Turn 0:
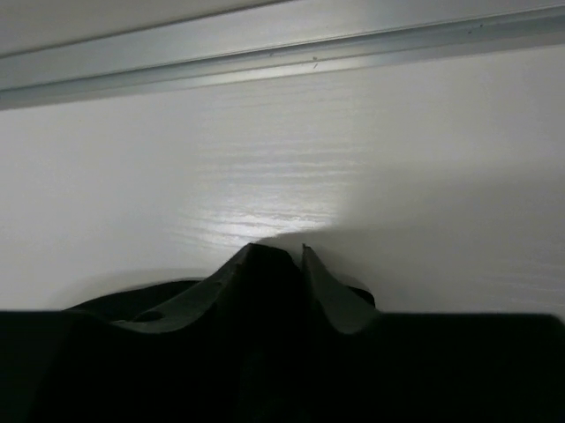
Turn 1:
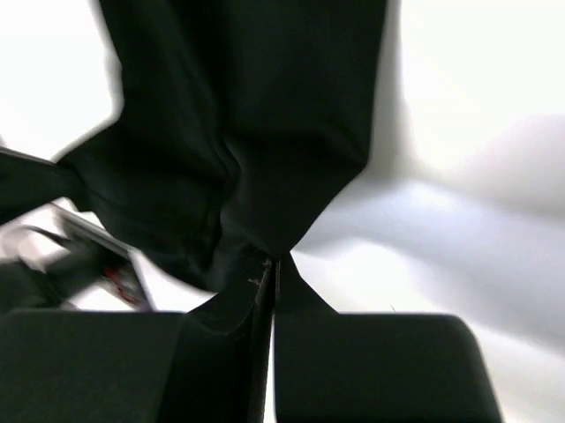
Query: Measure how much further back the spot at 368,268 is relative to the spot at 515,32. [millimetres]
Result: Approx. 84 millimetres.
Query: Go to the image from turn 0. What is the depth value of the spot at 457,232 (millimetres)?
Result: Approx. 130 millimetres.
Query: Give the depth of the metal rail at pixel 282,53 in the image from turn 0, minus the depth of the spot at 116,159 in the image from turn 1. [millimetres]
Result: -48 millimetres.
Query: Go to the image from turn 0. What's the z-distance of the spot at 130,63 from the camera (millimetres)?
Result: Approx. 187 millimetres.
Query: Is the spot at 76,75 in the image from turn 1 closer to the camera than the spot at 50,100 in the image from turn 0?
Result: No.
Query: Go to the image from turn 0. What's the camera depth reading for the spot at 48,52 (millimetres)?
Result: Approx. 209 millimetres.
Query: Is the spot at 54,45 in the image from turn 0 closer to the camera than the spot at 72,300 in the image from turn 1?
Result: Yes.
